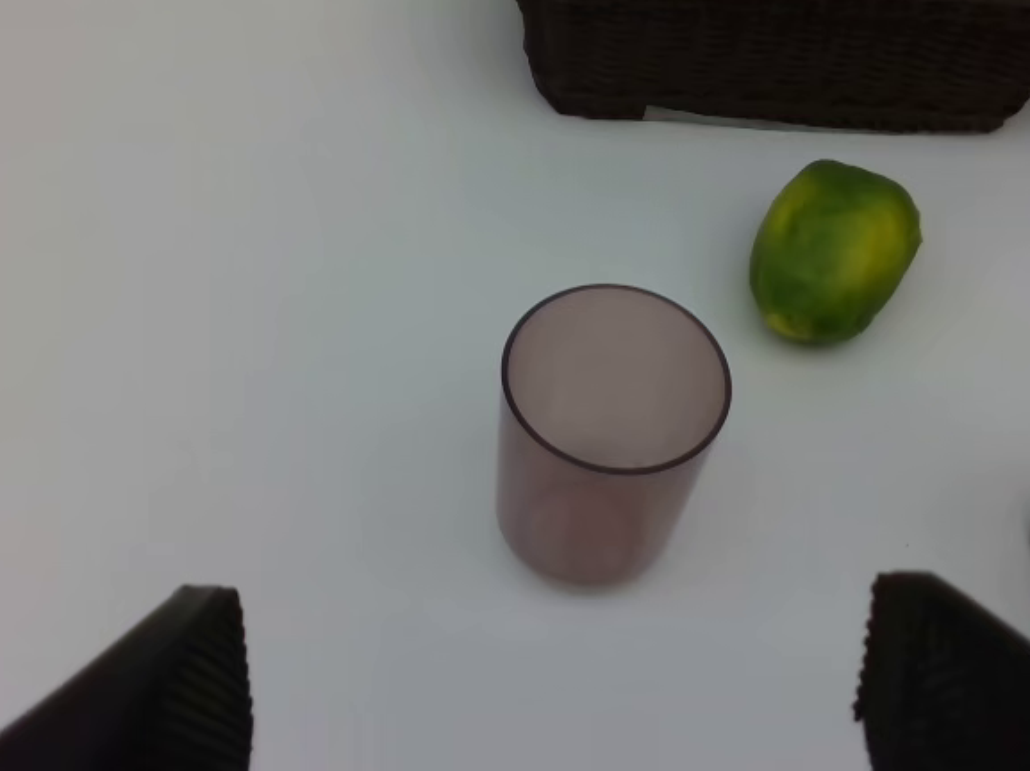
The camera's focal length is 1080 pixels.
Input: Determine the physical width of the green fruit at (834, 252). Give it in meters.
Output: 0.060 meters
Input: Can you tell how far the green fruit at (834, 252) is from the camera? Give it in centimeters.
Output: 42.8 centimeters
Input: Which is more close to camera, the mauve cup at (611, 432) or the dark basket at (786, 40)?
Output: The mauve cup
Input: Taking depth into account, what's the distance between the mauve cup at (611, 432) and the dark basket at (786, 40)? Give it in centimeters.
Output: 21.5 centimeters
